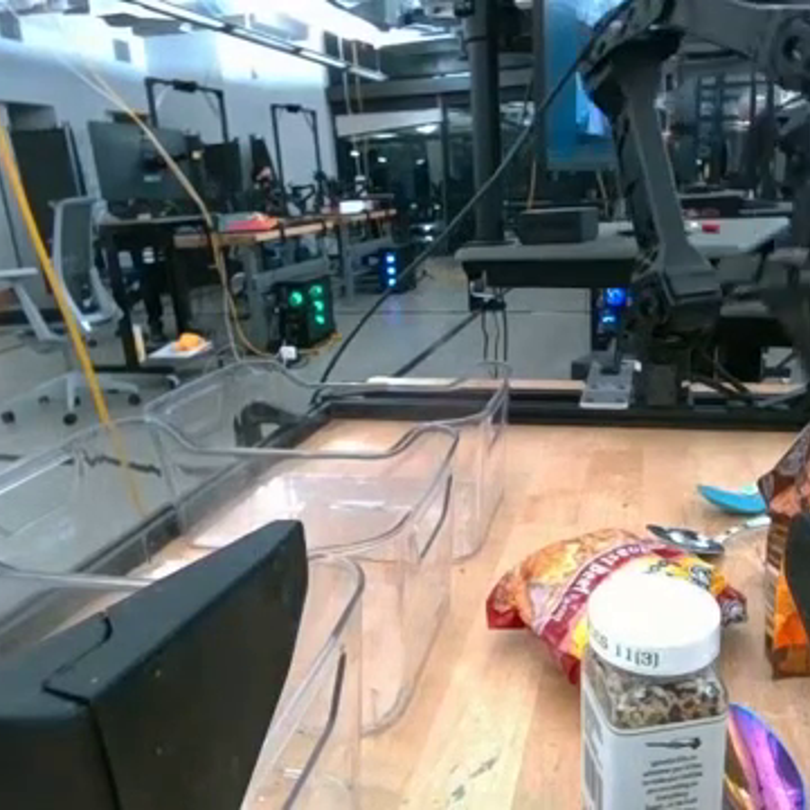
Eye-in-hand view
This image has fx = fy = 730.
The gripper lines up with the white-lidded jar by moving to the right.
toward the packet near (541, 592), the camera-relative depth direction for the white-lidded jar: farther
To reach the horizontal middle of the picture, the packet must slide left.
